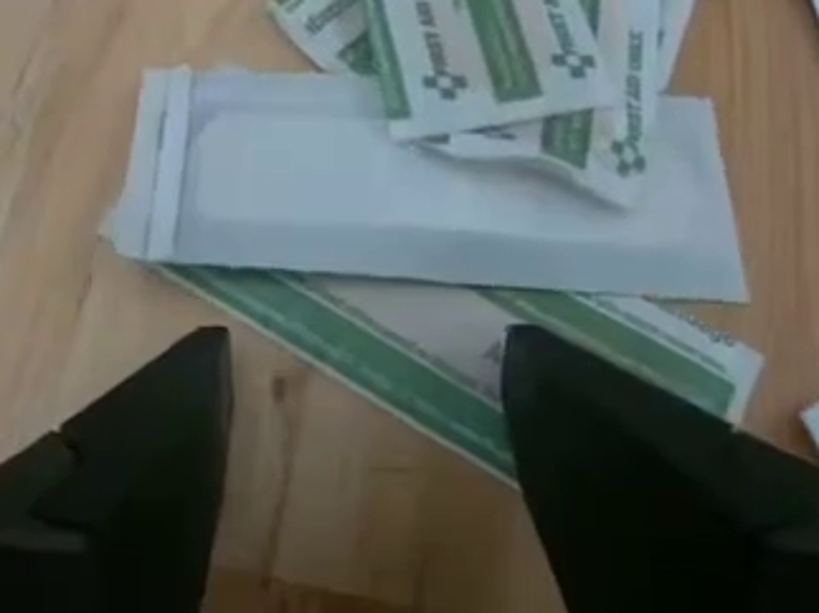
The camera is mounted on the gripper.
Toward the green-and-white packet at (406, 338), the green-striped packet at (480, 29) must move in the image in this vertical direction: down.
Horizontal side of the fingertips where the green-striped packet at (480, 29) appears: right
